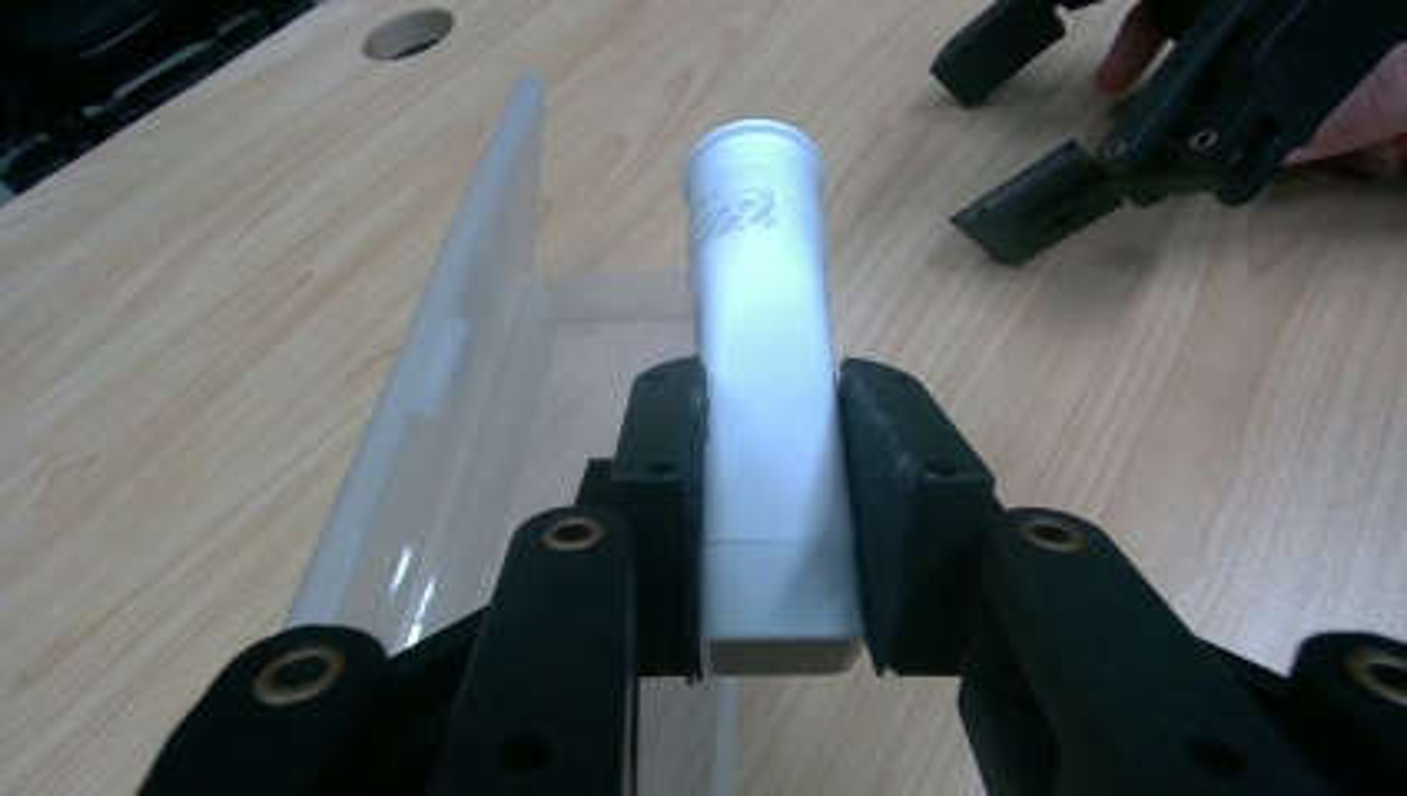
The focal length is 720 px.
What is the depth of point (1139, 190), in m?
0.18
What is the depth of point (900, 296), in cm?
22.1
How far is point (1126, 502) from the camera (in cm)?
17.4
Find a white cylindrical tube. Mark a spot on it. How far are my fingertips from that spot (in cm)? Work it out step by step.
Where the fingertips would meet: at (765, 446), depth ≈ 11.4 cm
White cylindrical tube: at (784, 628), depth ≈ 8.5 cm
Ahead = object depth - fingertip depth = 8.5 - 11.4 = -2.9 cm
Right of the fingertips ≈ 0.0 cm
Down from the fingertips ≈ 2.0 cm
Distance = sqrt(ahead^2 + right^2 + down^2) = sqrt((-2.9)^2 + 0.0^2 + 2.0^2) = 3.5 cm
